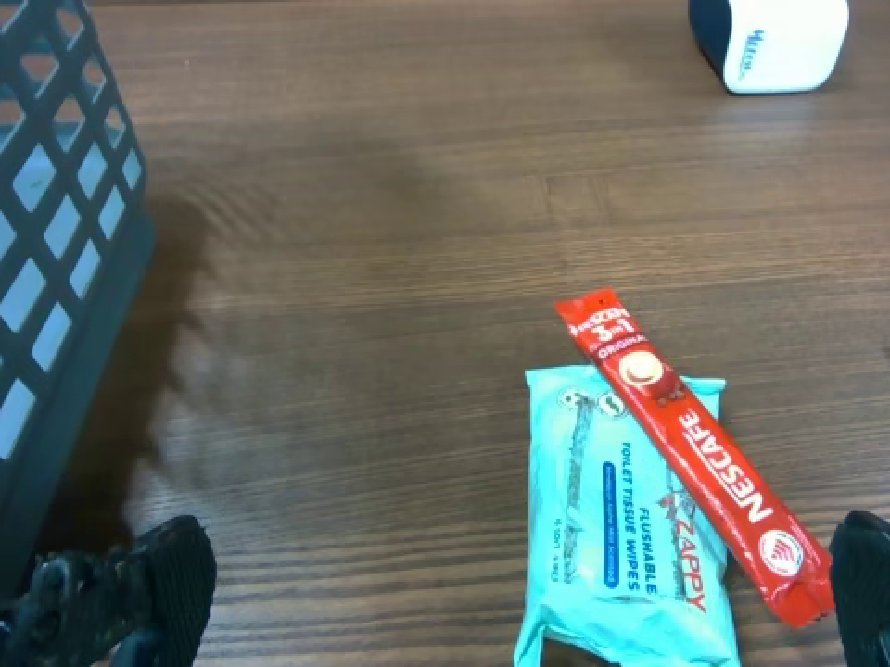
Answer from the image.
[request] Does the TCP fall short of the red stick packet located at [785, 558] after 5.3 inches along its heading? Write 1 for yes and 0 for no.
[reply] 0
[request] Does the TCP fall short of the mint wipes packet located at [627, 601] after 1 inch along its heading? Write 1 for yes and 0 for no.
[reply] 1
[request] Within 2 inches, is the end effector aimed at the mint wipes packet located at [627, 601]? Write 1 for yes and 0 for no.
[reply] 0
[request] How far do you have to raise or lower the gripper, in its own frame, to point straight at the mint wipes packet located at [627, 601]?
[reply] In the tool frame, the vertical correction needed to align with the mint wipes packet located at [627, 601] is 8.5 centimeters down.
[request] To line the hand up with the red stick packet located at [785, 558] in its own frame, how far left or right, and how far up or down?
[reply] The in-plane displacement from the gripper axis to the red stick packet located at [785, 558] amounts to 8.7 centimeters right and 8.2 centimeters down.
